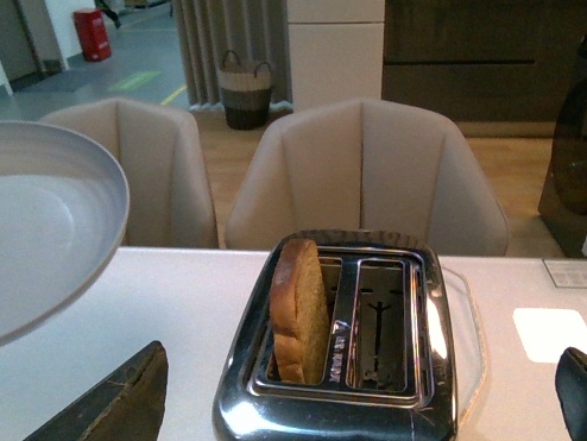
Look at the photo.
From this vantage point, how far off is the toaster at pixel <341, 382>?
A: 20 cm
B: 31 cm

B

From this vantage point, how far off is the bread at pixel <297, 309>?
A: 33 cm
B: 23 cm

A

From this vantage point, how far off is the plate at pixel <12, 232>?
A: 32 cm
B: 16 cm
C: 64 cm
D: 8 cm

A

How far should you strafe to line up with the plate at pixel <12, 232>?
A: right 22 cm
B: left 22 cm

B

Gripper needs to go left or right to reach the bread at pixel <297, 309>?
A: right
B: left

B

